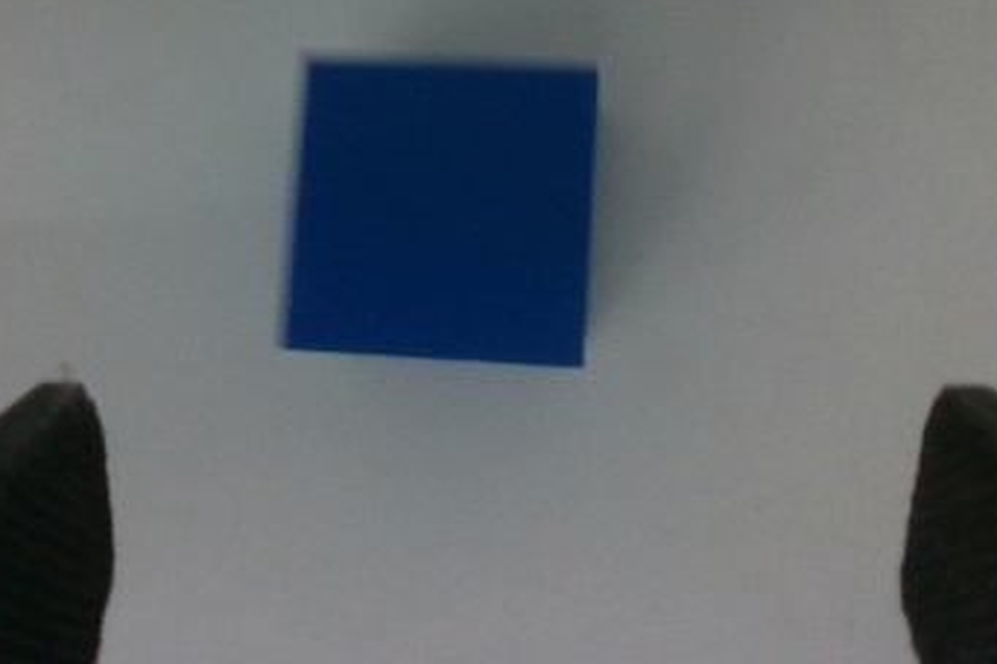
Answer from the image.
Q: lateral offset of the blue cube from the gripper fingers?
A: 0.3 cm to the left.
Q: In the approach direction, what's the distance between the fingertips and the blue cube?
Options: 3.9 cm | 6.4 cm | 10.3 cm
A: 10.3 cm
